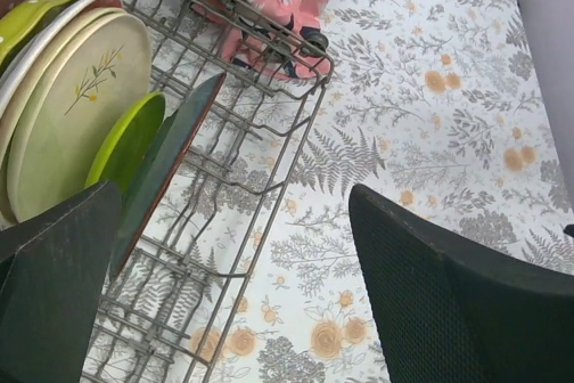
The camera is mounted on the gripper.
**Question:** The teal plate at (164, 157) right of the gripper? Write 1 for yes and 0 for no.
**Answer:** 0

**Question:** To get my fingers lined up with the green plate at (19, 26), which way and how far do I move sideways (meters)?
**Answer:** Left 0.153 m

**Question:** Looking at this frame, should the TCP go left to align with the cream plate at (11, 78)? Write 1 for yes and 0 for no.
**Answer:** 1

**Question:** Would you need to slide right to line up with the dish rack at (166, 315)? Write 1 for yes and 0 for no.
**Answer:** 0

